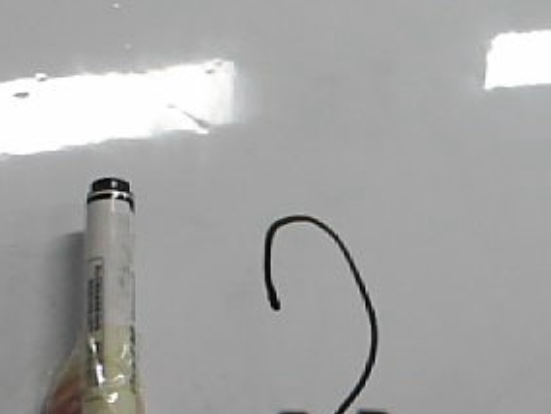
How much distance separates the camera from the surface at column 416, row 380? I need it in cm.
36.0
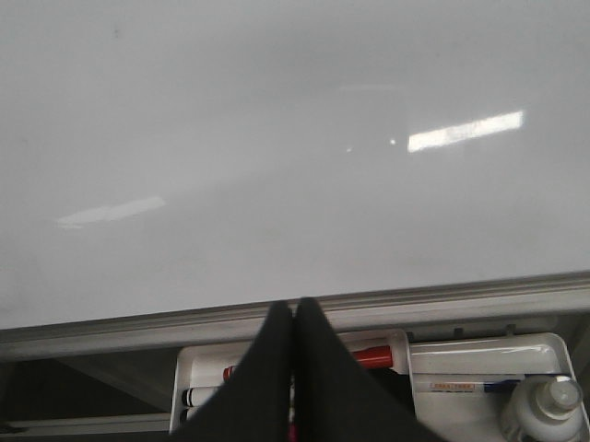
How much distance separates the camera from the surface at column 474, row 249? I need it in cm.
21.5
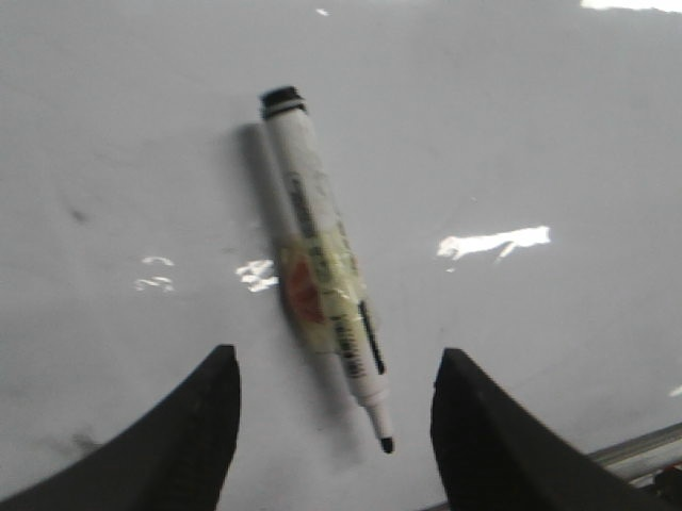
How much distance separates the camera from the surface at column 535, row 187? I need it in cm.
25.2
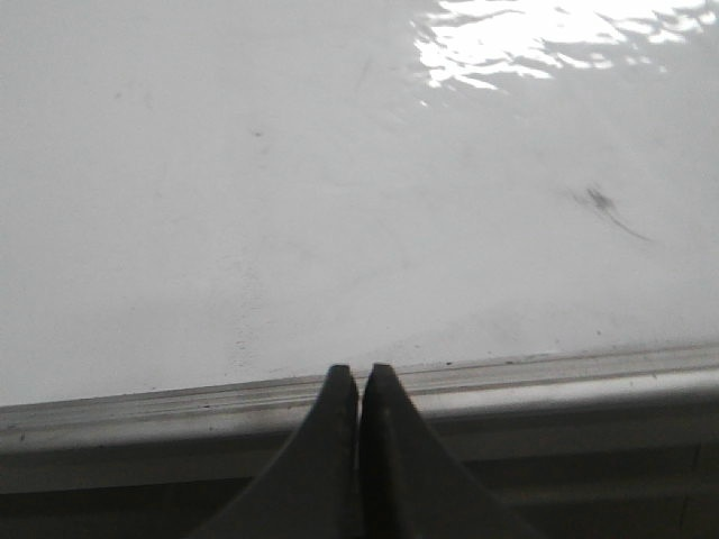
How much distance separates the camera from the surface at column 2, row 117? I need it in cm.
26.2
